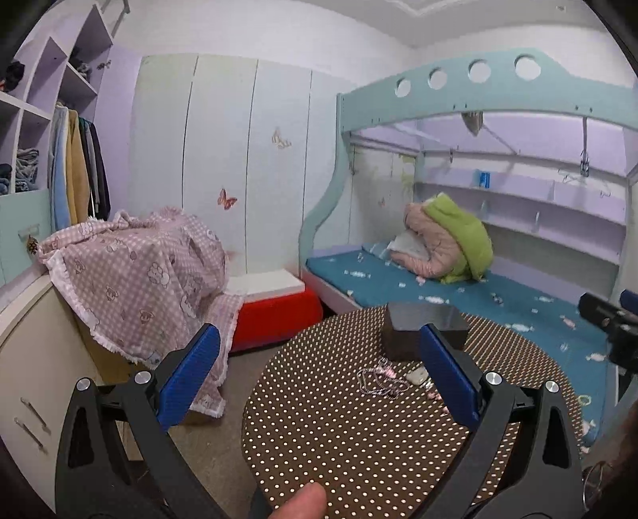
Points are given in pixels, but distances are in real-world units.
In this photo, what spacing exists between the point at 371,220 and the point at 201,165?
133.8cm

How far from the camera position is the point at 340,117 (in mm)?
1530

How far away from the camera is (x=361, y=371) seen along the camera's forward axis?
1.155 ft

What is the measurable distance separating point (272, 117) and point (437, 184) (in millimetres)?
1432

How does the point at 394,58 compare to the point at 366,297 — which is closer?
the point at 366,297

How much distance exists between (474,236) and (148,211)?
1992 mm

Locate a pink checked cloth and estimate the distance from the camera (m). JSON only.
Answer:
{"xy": [136, 280], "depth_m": 0.581}

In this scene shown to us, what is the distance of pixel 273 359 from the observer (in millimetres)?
373

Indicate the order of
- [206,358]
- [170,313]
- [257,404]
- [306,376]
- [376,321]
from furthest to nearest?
[170,313] → [376,321] → [306,376] → [257,404] → [206,358]

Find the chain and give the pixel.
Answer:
(379, 379)

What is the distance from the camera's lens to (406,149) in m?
1.897

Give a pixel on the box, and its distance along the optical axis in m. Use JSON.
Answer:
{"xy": [403, 333], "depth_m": 0.355}

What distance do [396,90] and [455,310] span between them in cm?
120.9

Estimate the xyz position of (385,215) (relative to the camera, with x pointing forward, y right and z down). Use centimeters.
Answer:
(200.9, 56.0, -35.4)

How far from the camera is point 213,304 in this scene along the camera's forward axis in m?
1.163

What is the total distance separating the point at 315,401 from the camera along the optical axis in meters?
0.293

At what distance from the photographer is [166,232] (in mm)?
706

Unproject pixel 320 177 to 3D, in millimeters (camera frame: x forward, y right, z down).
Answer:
(1636, 7, -554)

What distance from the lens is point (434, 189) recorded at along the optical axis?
75.99 inches

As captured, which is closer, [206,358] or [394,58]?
[206,358]
